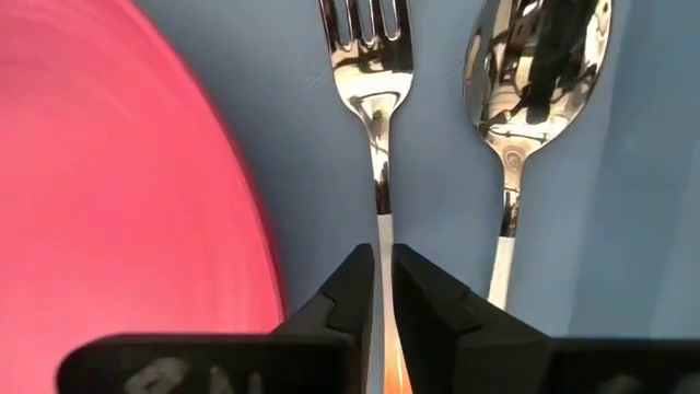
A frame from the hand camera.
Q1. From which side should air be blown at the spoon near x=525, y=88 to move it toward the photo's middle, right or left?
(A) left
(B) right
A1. B

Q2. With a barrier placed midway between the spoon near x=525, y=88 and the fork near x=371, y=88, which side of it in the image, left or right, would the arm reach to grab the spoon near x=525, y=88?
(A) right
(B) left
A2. A

